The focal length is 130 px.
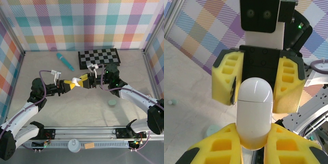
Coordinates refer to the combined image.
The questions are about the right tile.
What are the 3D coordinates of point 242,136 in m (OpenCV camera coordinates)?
(-0.002, 0.031, 0.077)

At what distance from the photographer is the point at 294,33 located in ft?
0.716

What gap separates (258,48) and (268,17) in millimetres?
36

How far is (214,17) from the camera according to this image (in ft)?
2.418

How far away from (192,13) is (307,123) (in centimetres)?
79.0

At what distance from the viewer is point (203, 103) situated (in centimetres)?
53.2

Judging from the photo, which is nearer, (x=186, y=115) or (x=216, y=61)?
(x=216, y=61)

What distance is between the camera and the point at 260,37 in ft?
0.555

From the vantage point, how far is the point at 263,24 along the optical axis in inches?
6.01

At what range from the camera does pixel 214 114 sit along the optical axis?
52.2cm

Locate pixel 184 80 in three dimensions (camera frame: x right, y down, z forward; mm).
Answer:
(-256, -6, 569)

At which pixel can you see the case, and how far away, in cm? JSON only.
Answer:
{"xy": [254, 109], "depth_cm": 7.5}

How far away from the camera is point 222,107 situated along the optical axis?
1.940 ft

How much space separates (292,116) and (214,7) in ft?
2.209

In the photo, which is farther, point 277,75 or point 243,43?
point 243,43

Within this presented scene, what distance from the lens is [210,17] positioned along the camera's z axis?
2.432 feet

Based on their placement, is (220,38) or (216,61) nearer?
(216,61)

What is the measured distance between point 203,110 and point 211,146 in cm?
46.4
